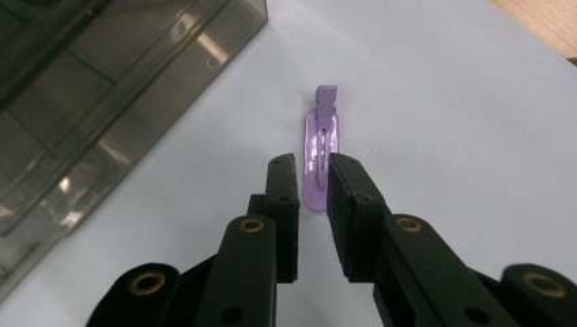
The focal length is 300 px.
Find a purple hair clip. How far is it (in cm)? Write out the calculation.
Location: (321, 143)
Endpoints: (318, 211), (323, 85)
Size in the image = sqrt((323 - 318)**2 + (211 - 85)**2) = 126 px
Physical size ~ 5.5 cm
Depth = focal length * physical size / size in the image = 300 * 5.5 / 126 = 13.1 cm
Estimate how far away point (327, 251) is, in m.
0.13
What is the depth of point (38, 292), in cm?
13.0
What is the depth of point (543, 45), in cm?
13.6
